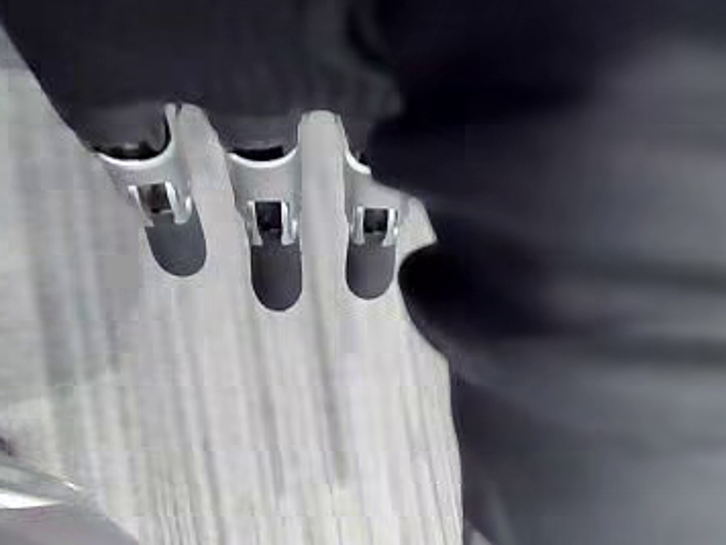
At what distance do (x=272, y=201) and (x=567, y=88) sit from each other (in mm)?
106

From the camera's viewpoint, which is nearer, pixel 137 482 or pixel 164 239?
pixel 164 239

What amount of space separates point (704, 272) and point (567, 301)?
0.014 m

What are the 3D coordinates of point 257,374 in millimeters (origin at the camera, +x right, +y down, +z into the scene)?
(-99, 96, 568)

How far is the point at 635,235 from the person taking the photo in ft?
0.226

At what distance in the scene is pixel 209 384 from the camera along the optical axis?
0.553m

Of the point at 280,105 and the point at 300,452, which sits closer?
the point at 280,105

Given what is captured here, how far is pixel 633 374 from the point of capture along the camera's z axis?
0.073 metres

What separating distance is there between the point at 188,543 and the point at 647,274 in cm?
52.7

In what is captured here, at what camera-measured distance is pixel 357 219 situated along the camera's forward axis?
0.165 m

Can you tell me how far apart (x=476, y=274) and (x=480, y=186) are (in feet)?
0.045

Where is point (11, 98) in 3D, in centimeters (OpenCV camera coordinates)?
(-30.8, -14.8, 56.7)

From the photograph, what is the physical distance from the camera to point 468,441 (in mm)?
124

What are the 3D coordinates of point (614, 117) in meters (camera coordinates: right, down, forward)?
(0.025, -0.015, 0.065)

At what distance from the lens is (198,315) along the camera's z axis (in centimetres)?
57.2

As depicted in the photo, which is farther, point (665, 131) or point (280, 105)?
point (280, 105)

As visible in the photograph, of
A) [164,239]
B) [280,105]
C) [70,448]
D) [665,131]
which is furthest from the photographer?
[70,448]

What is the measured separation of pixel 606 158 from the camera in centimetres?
6.7

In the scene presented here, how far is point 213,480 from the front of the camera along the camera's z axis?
1.727 ft

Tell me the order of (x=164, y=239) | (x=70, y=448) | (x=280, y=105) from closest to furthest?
(x=280, y=105) < (x=164, y=239) < (x=70, y=448)

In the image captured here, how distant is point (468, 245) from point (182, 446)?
512 mm

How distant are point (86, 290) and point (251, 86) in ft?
1.652

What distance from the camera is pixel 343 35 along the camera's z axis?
73 mm
